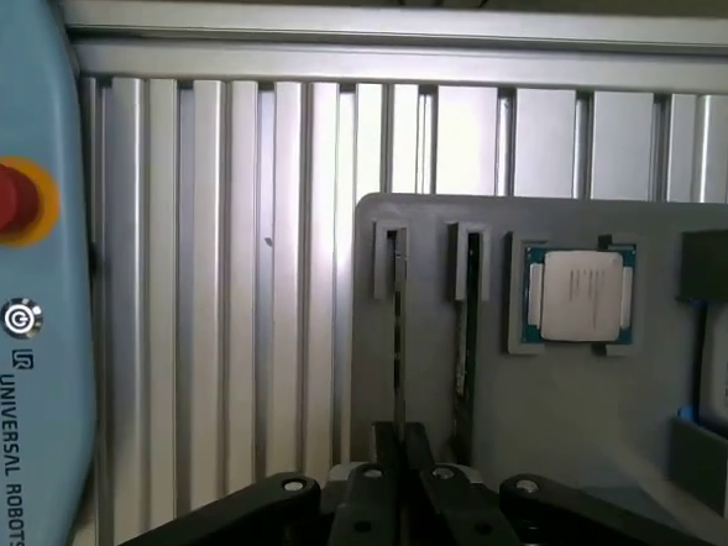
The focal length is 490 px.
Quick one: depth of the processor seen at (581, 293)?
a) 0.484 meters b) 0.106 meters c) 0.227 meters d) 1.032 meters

c

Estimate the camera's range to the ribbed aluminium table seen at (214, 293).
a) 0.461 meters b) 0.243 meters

b

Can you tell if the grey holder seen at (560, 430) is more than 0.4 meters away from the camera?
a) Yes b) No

b

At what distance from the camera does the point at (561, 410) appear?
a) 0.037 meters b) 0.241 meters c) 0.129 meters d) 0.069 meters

b

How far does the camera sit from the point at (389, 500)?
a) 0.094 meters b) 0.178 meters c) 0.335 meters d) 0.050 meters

a

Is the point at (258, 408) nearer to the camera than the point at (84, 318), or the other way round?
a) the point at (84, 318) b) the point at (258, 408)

a

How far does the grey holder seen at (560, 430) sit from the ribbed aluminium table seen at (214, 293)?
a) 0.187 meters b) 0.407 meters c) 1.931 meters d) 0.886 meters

a

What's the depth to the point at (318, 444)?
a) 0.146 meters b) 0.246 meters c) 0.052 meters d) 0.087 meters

b

